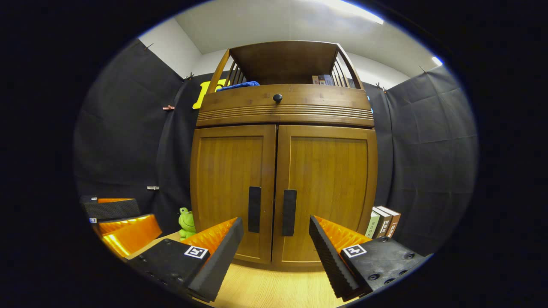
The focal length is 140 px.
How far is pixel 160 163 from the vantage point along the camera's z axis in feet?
2.484

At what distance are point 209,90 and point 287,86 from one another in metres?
0.311

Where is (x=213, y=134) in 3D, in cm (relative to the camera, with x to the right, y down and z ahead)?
(-18.6, -7.8, 38.4)

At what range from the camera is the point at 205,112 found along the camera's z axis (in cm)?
40.5

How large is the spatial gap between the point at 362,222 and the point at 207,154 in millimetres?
517

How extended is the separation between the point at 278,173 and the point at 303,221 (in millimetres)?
169

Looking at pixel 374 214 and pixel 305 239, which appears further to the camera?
pixel 374 214

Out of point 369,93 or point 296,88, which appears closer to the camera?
point 296,88

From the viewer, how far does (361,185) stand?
309 millimetres

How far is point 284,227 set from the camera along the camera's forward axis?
307 mm

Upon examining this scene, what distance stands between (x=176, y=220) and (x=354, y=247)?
1.199 m

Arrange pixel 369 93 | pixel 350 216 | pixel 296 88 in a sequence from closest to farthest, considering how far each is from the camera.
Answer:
1. pixel 350 216
2. pixel 296 88
3. pixel 369 93

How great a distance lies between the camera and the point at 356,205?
0.306m

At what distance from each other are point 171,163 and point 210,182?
71.3 centimetres

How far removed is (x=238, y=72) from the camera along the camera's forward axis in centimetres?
70.7

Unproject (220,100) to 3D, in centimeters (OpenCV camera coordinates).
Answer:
(-18.3, -21.7, 40.4)

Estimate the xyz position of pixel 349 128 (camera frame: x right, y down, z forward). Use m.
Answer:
(0.205, -0.087, 0.328)

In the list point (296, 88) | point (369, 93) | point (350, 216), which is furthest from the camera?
point (369, 93)

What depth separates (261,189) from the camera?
353 mm

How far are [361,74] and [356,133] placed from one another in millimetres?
1414

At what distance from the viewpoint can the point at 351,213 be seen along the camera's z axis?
30.7cm

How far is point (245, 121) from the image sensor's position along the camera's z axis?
14.82 inches

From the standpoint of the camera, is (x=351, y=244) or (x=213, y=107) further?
(x=213, y=107)
